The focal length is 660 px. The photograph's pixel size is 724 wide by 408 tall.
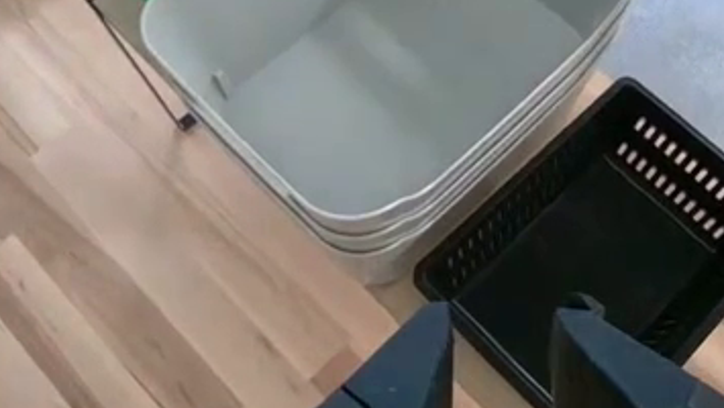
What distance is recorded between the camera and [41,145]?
0.59 meters

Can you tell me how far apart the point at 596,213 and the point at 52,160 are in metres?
0.45

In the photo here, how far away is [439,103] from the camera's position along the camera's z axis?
13.93 inches

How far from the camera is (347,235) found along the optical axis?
273 millimetres

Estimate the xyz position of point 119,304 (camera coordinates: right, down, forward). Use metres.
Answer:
(-0.182, 0.077, 0.527)

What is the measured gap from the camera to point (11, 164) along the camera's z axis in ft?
1.91

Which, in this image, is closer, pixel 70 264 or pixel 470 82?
pixel 470 82

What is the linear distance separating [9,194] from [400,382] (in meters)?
0.57

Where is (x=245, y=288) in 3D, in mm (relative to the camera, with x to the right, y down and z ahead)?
(-87, 65, 524)

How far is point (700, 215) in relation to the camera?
13.22 inches

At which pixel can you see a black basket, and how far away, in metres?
(606, 245), 0.347 metres

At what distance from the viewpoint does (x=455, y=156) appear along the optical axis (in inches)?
13.42

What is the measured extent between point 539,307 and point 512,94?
0.11 metres

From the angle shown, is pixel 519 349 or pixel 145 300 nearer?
pixel 519 349

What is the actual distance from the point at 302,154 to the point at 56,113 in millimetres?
344

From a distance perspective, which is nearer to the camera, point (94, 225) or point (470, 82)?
point (470, 82)

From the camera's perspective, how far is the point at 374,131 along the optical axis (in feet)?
1.15

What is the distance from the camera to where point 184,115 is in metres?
0.59
